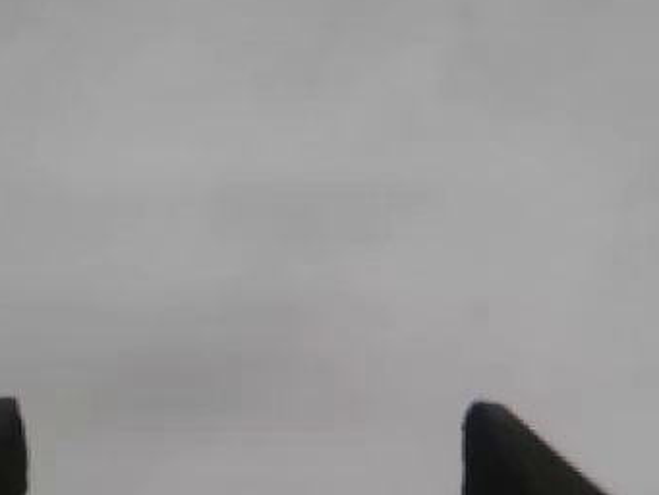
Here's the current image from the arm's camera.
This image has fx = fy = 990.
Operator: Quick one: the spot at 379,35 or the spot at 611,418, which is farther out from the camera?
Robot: spot at 379,35
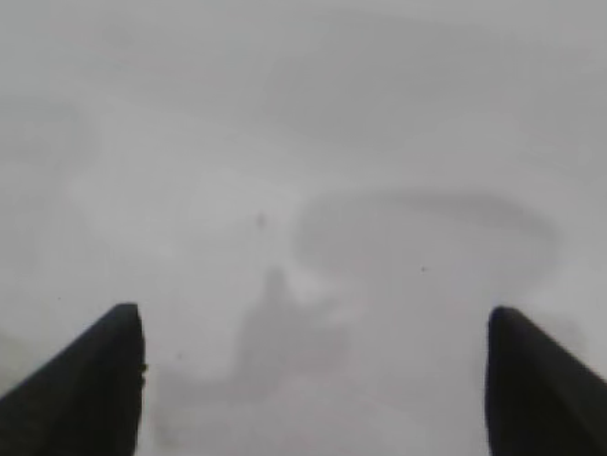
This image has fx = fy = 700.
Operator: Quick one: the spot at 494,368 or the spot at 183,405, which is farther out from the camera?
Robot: spot at 183,405
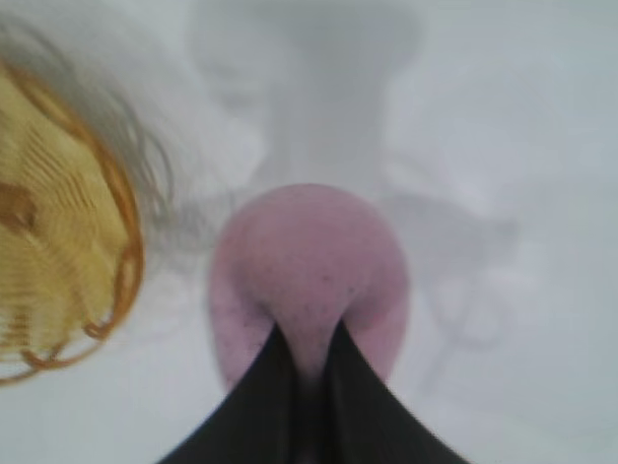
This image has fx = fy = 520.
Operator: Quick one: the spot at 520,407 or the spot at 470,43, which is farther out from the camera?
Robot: spot at 520,407
